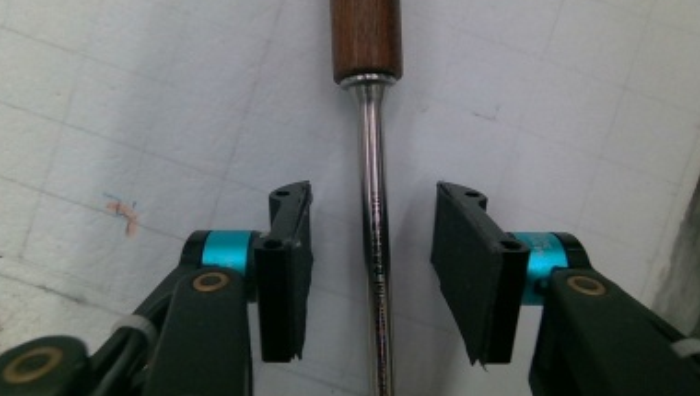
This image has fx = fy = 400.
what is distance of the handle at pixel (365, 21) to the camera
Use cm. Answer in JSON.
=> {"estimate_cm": 9}
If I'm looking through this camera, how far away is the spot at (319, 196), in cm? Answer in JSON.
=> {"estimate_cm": 11}
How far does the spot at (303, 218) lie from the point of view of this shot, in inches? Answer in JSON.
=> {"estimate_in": 3}
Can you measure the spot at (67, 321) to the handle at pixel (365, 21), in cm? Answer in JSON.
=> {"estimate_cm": 11}
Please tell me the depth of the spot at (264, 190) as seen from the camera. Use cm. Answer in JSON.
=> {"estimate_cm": 11}
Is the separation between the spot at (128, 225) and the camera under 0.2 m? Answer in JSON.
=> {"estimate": true}
